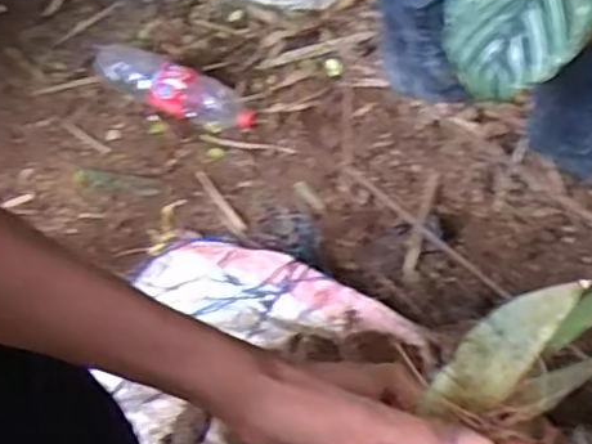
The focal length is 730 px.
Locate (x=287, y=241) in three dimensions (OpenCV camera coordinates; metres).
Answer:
(-0.013, 0.030, 1.139)

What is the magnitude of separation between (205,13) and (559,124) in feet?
3.259

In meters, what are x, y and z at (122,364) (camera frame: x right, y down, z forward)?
(-0.088, 0.073, 0.376)

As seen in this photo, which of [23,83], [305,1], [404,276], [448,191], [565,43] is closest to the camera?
[565,43]

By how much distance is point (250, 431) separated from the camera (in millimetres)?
380

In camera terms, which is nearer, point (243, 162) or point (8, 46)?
point (243, 162)

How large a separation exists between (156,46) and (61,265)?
49.09 inches

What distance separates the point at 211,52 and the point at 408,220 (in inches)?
24.23

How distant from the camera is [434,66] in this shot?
2.895 ft

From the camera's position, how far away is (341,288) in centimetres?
102.7

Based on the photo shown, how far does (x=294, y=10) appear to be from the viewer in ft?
5.517

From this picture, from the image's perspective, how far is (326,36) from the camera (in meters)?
1.565

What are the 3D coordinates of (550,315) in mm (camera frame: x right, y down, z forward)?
(148, 54, 417)

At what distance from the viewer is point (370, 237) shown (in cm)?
114.5

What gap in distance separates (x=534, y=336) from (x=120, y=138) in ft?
3.370

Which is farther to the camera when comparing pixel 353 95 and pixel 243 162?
pixel 353 95

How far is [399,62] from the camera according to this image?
91.8 cm

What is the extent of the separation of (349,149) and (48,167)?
1.682 feet

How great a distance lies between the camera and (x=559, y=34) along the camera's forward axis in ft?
1.953

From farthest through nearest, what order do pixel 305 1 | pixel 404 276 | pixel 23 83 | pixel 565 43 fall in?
pixel 305 1 > pixel 23 83 > pixel 404 276 > pixel 565 43

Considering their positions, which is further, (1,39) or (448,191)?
(1,39)

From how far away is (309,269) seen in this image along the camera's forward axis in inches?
39.59

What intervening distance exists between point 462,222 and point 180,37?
0.724 m
